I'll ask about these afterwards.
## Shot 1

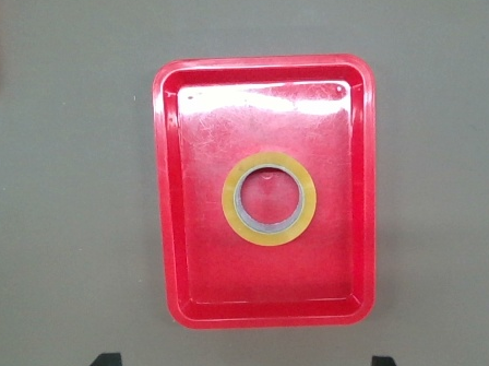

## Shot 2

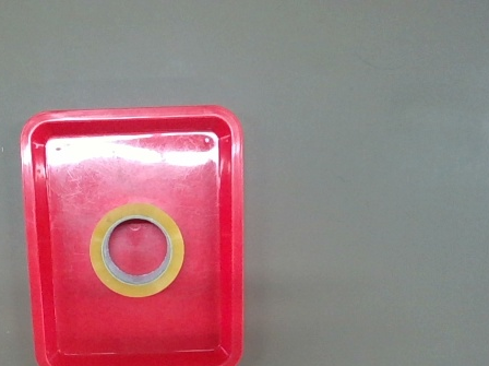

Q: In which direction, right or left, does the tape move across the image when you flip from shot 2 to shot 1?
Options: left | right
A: right
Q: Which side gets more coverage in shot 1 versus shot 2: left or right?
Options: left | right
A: left
